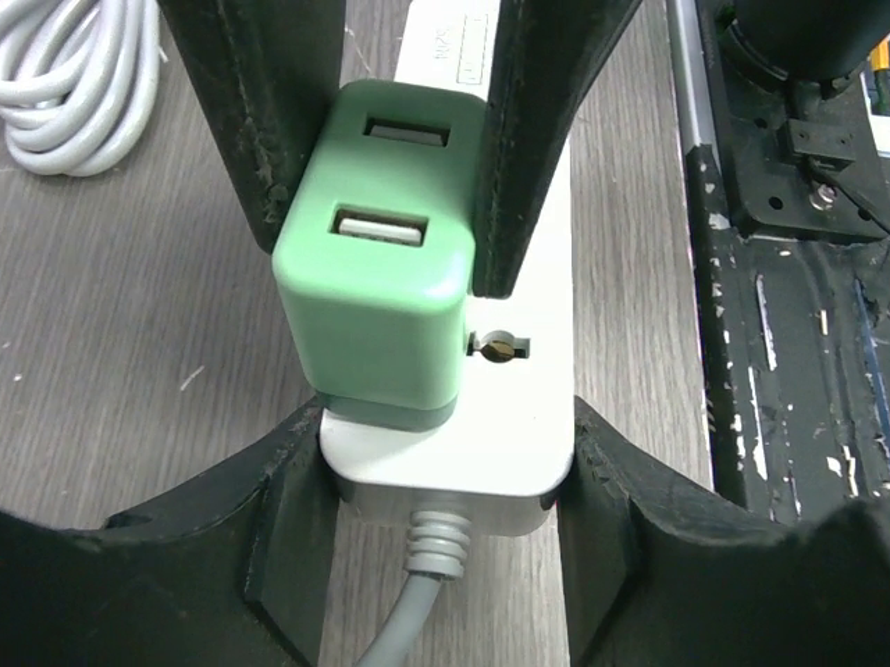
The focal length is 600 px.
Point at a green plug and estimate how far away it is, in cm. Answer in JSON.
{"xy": [374, 249], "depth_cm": 7.7}
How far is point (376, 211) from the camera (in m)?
0.080
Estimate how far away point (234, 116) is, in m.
0.070
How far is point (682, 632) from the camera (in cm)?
6.3
